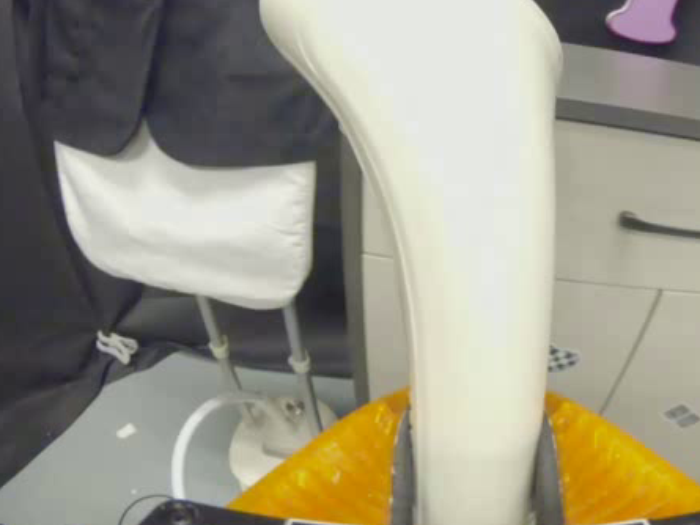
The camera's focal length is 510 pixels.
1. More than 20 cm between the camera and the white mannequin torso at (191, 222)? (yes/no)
Yes
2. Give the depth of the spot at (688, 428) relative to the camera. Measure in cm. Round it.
49 cm from the camera.
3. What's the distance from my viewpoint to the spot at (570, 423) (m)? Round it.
About 0.11 m from the camera.
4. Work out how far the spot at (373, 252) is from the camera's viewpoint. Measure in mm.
Maybe 430 mm.
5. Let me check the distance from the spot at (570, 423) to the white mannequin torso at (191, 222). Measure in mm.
~473 mm
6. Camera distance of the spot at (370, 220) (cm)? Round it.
I'd estimate 41 cm.
